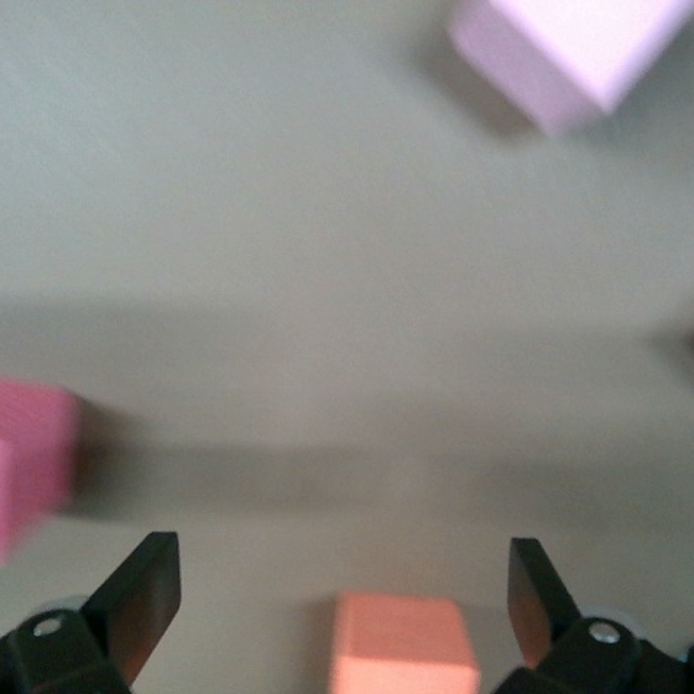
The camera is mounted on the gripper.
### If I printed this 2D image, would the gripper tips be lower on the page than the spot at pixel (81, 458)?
yes

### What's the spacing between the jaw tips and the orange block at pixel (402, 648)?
approx 12.5 cm

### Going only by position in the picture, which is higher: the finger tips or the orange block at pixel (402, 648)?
the finger tips

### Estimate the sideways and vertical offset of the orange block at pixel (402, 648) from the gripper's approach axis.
2.1 cm to the right; 8.4 cm down

